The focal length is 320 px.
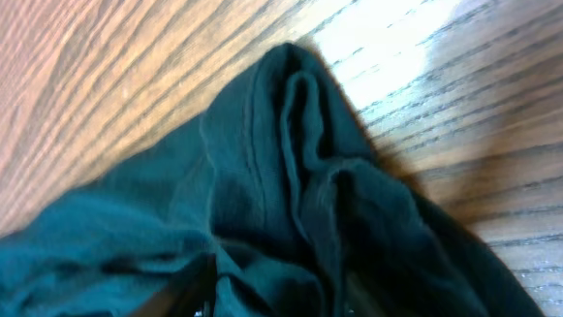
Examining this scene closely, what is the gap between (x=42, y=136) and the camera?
0.202 metres

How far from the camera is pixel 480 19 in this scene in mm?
82

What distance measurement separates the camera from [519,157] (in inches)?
3.42

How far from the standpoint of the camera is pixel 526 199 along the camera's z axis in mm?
89

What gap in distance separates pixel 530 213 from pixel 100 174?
199 millimetres

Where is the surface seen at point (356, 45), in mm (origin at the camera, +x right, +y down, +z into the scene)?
(23, -35, 98)

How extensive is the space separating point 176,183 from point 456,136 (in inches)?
4.40

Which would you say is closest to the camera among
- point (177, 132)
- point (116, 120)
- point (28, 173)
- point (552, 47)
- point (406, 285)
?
point (552, 47)

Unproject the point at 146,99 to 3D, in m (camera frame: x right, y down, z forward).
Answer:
(-0.064, -0.028, 0.147)

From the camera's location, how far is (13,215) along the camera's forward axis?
259mm

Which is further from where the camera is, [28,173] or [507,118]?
[28,173]

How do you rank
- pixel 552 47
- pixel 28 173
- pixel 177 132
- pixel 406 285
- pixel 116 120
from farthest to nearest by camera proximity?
pixel 28 173 → pixel 116 120 → pixel 177 132 → pixel 406 285 → pixel 552 47

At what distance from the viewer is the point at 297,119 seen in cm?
10.1

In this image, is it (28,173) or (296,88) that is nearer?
(296,88)

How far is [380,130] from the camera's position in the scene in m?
0.102

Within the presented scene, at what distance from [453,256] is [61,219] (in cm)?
22.2

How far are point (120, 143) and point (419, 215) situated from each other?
0.148 m

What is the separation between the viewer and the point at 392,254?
98mm

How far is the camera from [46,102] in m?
0.188

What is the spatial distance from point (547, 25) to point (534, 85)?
0.014m

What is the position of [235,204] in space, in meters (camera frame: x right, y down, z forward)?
(-0.015, 0.015, 0.102)

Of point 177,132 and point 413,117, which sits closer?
point 413,117

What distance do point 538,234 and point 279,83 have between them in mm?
87
